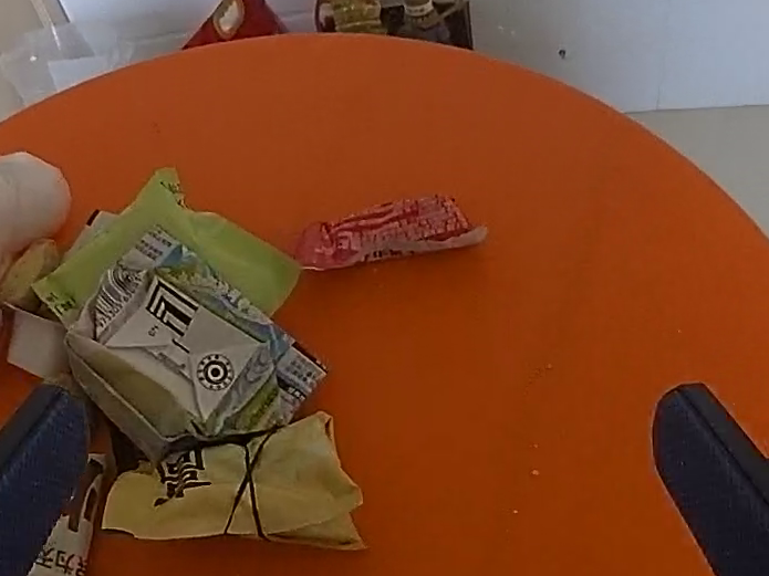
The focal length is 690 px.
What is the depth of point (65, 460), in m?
0.096
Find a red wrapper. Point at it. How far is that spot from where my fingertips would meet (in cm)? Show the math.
Where the fingertips would meet: pixel (369, 383), depth ≈ 12.9 cm
Red wrapper: pixel (408, 227), depth ≈ 27.4 cm
Forward = object depth - fingertip depth = 27.4 - 12.9 = 14.5 cm
Right of the fingertips ≈ 1.7 cm
Down from the fingertips ≈ -2.4 cm
Straight-line distance = √(forward² + right² + down²) = √(14.5² + 1.7² + (-2.4)²) = 14.8 cm
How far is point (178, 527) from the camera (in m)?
0.184
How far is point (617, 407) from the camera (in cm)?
21.4
